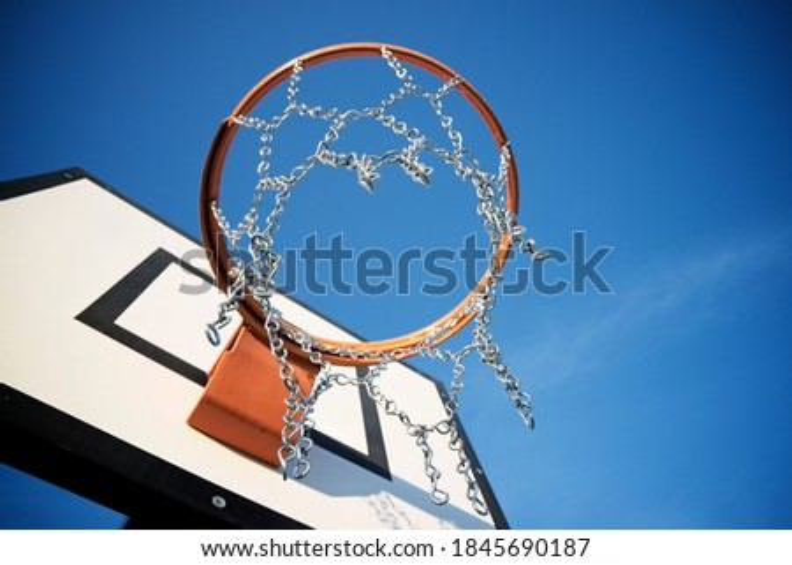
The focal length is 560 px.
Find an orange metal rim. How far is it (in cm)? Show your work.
Position in the image: (220, 247)
Endpoints: (337, 46), (347, 363)
Size in pixels = sqrt((347 - 337)^2 + (363 - 46)^2) = 317 px
Actual size: about 46.4 cm
Depth = focal length * actual size / size in pixels = 560 * 46.4 / 317 = 82.0 cm
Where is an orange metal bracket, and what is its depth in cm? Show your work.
Position in the image: (249, 396)
Endpoints: (234, 447), (263, 342)
Size in pixels = sqrt((263 - 234)^2 + (447 - 342)^2) = 109 px
Actual size: about 16.1 cm
Depth = focal length * actual size / size in pixels = 560 * 16.1 / 109 = 82.7 cm
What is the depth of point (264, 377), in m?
0.85
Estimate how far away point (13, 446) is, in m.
0.62
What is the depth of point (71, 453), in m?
0.63
